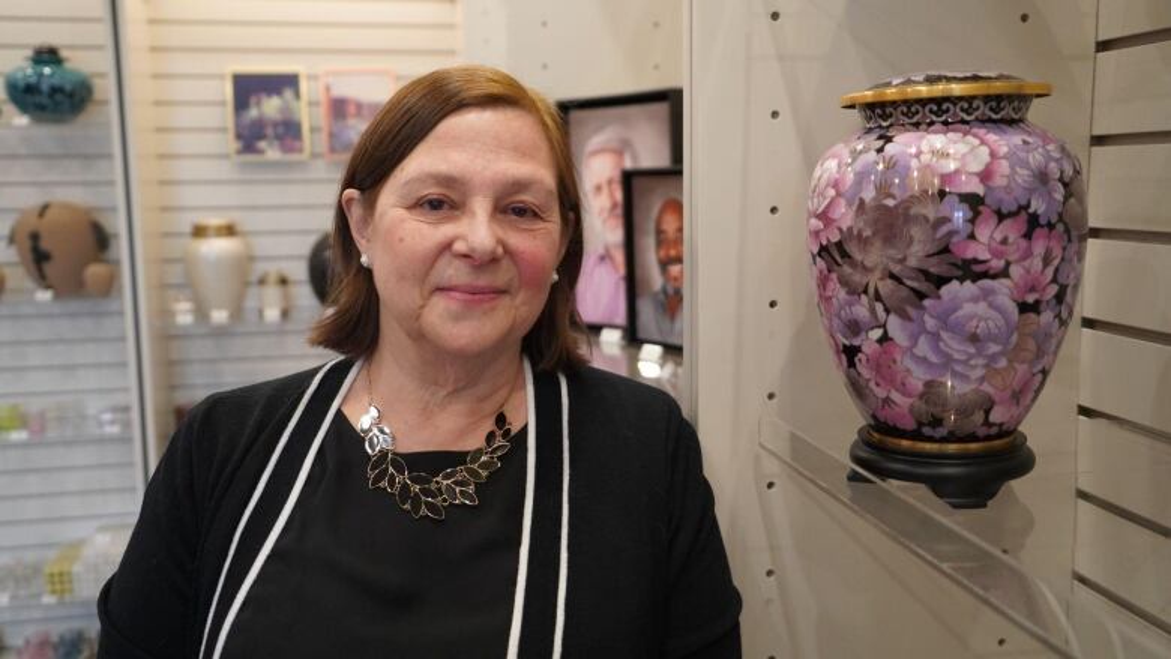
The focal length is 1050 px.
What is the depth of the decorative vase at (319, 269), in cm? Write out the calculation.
Endpoints: (322, 233), (322, 306)
Physical size: about 21.7 cm
Size in the image = 306 - 233 = 73 px
Distance = focal length * physical size / size in the image = 1050 * 21.7 / 73 = 312.1 cm
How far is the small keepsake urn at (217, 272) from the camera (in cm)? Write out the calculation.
Endpoints: (217, 219), (217, 325)
Physical size: about 31.1 cm
Size in the image = 325 - 219 = 106 px
Distance = focal length * physical size / size in the image = 1050 * 31.1 / 106 = 308.1 cm
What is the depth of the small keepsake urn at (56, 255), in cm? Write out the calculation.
Endpoints: (8, 243), (109, 243)
Physical size: about 29.2 cm
Size in the image = 109 - 8 = 101 px
Distance = focal length * physical size / size in the image = 1050 * 29.2 / 101 = 303.6 cm
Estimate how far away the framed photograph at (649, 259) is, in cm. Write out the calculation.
Endpoints: (652, 168), (656, 344)
Physical size: about 29.6 cm
Size in the image = sqrt((656 - 652)^2 + (344 - 168)^2) = 176 px
Distance = focal length * physical size / size in the image = 1050 * 29.6 / 176 = 176.6 cm
